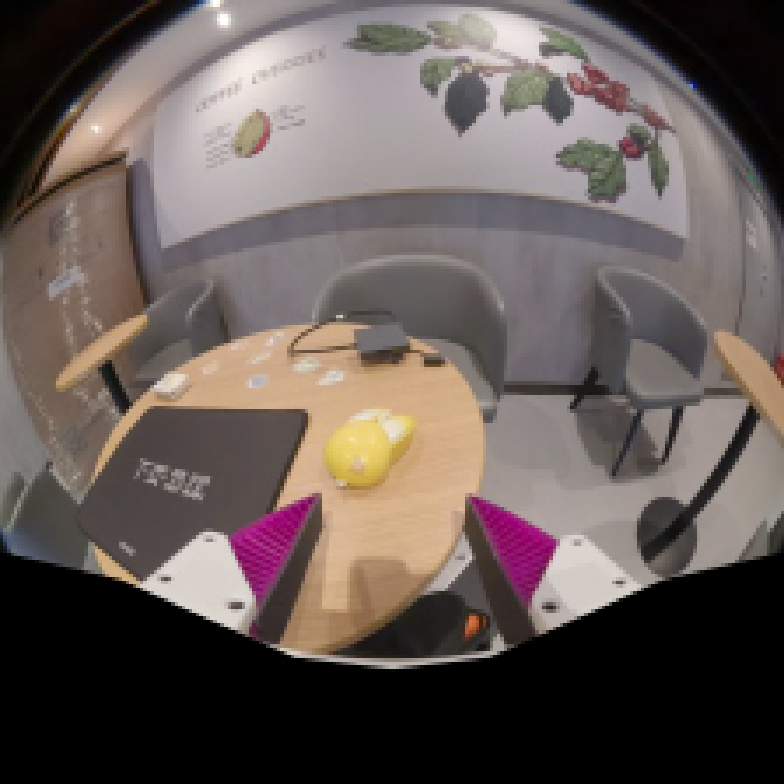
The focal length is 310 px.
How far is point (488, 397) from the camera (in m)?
1.003
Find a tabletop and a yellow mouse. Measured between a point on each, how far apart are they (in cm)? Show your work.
Tabletop: at (351, 526), depth ≈ 24.2 cm
Yellow mouse: at (369, 446), depth ≈ 27.4 cm
Difference in the image plane ≈ 6.7 cm
Depth difference = 27.4 - 24.2 = 3.2 cm
Distance = √(difference in the image plane² + depth difference²) = √(6.7² + 3.2²) = 7.4 cm
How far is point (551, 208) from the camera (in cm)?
102.6
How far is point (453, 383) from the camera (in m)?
0.402
